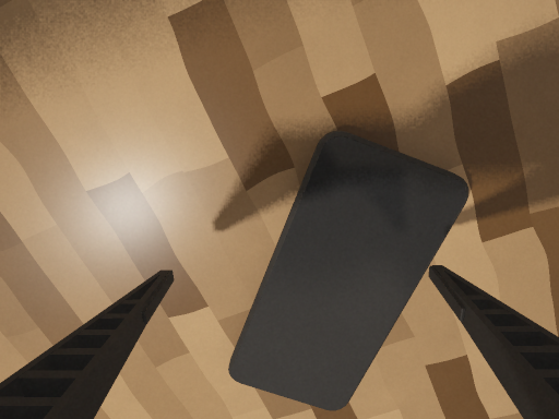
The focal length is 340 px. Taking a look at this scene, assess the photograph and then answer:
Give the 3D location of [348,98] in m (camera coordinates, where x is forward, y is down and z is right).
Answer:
(0.151, -0.049, 0.030)

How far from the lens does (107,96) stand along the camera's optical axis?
0.505 feet

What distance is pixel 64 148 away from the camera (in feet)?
0.534

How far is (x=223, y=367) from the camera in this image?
0.668 ft

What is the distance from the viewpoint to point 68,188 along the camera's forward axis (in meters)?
0.169

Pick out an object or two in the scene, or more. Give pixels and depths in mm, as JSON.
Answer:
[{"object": "phone", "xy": [344, 268], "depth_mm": 170}]

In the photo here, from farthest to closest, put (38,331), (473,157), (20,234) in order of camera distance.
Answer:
(38,331)
(20,234)
(473,157)

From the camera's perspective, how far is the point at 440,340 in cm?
19.2

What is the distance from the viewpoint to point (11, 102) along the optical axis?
0.156 m

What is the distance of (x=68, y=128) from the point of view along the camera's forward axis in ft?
0.523

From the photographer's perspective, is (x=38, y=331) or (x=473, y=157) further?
(x=38, y=331)

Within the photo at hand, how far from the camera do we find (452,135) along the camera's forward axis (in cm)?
15.4

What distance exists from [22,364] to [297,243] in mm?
187

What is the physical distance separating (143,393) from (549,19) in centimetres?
28.0

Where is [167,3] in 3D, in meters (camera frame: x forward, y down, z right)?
(0.141, -0.084, -0.046)

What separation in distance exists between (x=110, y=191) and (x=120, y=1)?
83 mm

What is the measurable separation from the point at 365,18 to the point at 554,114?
93 mm

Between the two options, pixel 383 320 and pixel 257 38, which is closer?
pixel 257 38
